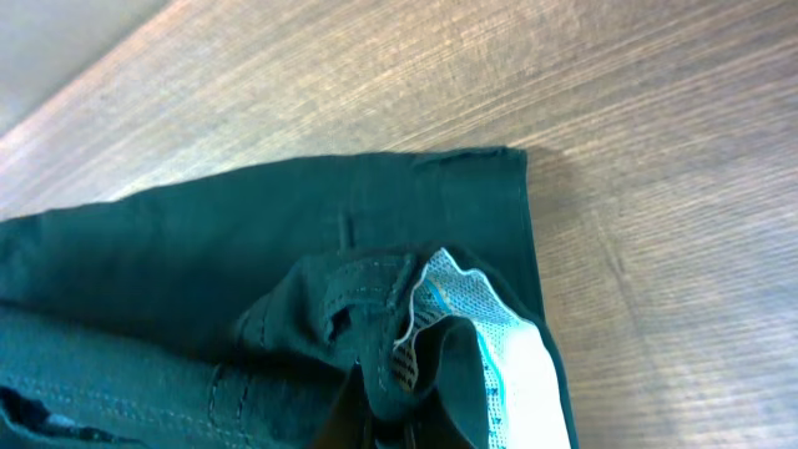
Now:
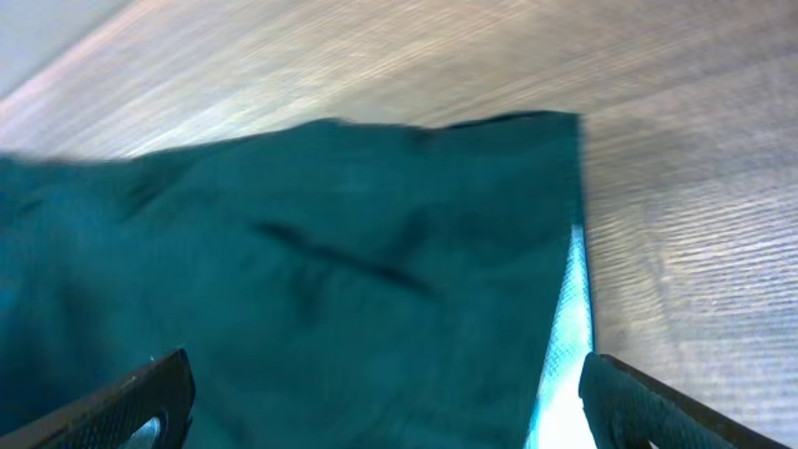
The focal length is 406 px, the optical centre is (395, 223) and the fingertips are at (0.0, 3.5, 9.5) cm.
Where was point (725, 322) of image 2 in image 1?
[683, 313]
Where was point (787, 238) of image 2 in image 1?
[728, 231]
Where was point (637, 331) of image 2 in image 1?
[606, 328]
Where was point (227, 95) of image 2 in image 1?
[207, 133]
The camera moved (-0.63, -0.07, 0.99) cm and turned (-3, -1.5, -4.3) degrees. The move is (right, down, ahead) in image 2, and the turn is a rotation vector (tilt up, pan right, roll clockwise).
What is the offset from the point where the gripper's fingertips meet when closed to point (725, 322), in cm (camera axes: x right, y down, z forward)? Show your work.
Match in image 1: (683, 313)
Lens distortion: small
Without the rotation = (683, 313) rotated by (3, 1.5, 4.3) degrees = (689, 314)
Shift in x = 689 - 725 = -36 px
Pixels from centre = 689 - 395 = 294 px
Depth = (focal length * move right - pixels from centre * move ahead) / shift = (406 * (-0.63) - 294 * 0.99) / (-36) = (-255.78 - 291.06) / (-36) = -546.84 / (-36) = 15.2 cm
Right of the camera ≈ 12.5 cm
Down from the camera ≈ 3.8 cm
From the fingertips = (right, down, depth) - fingertips = (12.5, 3.8, 15.2) - (0.0, 3.5, 9.5) = (12.5, 0.3, 5.7) cm
Between the fingers? no
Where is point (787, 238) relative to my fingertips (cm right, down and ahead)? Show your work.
Match in image 1: (728, 231)
Lens distortion: small
Without the rotation = (728, 231) rotated by (3, 1.5, 4.3) degrees = (745, 236)
Shift in x = 745 - 787 = -42 px
Pixels from centre = 745 - 395 = 350 px
Depth = (focal length * move right - pixels from centre * move ahead) / shift = (406 * (-0.63) - 350 * 0.99) / (-42) = (-255.78 - 346.5) / (-42) = -602.28 / (-42) = 14.3 cm
Right of the camera ≈ 14.0 cm
Down from the camera ≈ 0.6 cm
From the fingertips = (right, down, depth) - fingertips = (14.0, 0.6, 14.3) - (0.0, 3.5, 9.5) = (14.0, -2.9, 4.8) cm
Between the fingers? no
